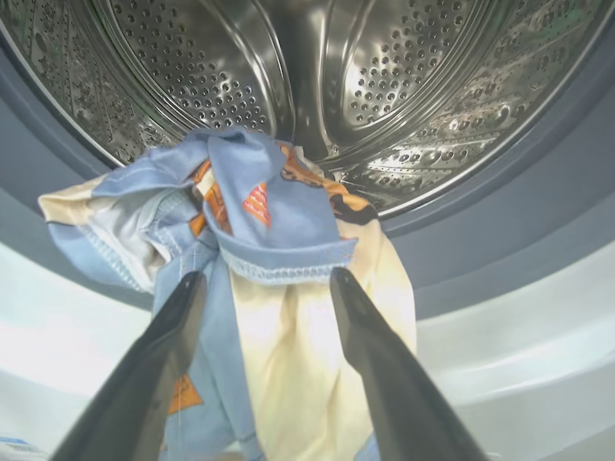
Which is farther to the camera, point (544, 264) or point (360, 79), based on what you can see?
point (360, 79)

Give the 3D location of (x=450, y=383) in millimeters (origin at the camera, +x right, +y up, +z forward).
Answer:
(83, -90, 195)

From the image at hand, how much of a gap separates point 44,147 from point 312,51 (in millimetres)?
292

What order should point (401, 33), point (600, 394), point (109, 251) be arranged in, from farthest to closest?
point (401, 33)
point (600, 394)
point (109, 251)

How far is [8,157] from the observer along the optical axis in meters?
0.139

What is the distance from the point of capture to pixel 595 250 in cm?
13.4

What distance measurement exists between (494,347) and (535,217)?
0.079 metres

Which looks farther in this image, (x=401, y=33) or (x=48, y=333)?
(x=401, y=33)

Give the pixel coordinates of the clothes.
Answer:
[277,212]

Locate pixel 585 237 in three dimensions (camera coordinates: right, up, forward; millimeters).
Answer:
(107, -3, 130)

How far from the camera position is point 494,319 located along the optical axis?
16.5cm

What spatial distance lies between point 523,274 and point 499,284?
0.035ft

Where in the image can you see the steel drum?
[315, 77]

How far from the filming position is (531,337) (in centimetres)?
17.0

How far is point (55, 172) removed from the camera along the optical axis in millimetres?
161

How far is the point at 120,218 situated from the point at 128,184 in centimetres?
1.6

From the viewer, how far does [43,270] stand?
14.9 centimetres

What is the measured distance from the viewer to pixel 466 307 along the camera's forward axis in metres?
0.161

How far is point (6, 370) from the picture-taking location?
177 mm

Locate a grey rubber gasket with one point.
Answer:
(571, 193)
